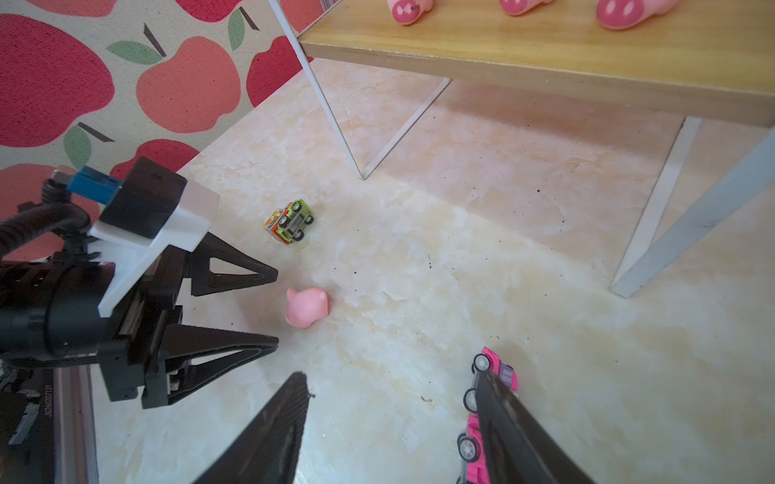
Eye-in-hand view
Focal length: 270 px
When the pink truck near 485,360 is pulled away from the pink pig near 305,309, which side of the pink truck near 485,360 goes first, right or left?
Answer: right
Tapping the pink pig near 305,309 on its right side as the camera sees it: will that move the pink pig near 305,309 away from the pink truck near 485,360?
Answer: yes
